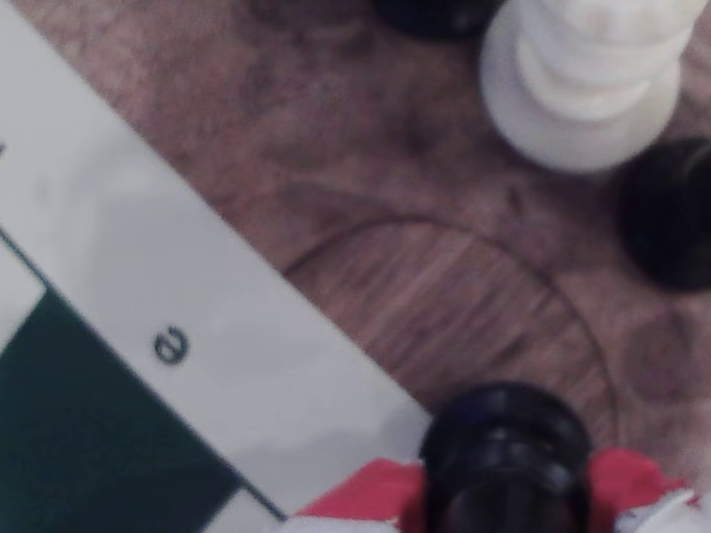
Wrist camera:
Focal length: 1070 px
camera-to-spot at <332, 296> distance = 5.3 inches
the spot at <99, 105> depth estimate = 5.4 inches
the spot at <228, 375> range from camera = 5.3 inches
the spot at <8, 52> camera depth = 5.5 inches
the spot at <99, 105> → the spot at <228, 375> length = 1.6 inches
